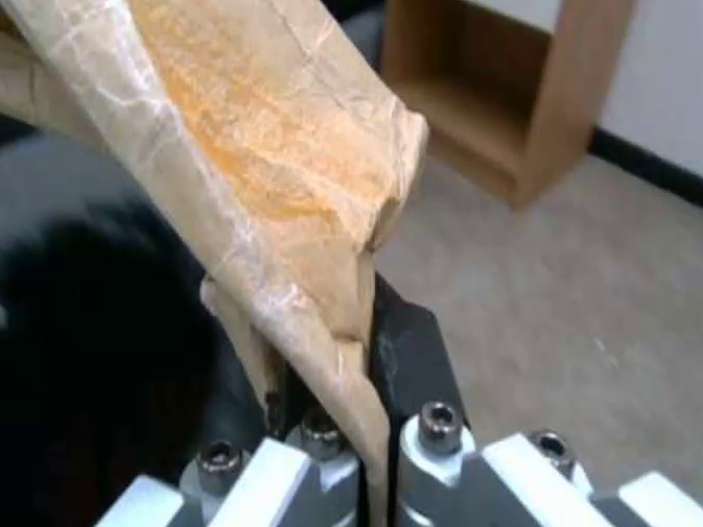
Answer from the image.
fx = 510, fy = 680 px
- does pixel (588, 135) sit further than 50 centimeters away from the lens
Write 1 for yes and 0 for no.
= 1
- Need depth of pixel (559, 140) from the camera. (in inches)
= 43.9
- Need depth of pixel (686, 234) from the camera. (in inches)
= 42.4
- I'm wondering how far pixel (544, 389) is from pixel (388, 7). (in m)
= 0.702
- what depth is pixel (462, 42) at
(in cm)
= 137.6
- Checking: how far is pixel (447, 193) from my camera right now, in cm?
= 110.9
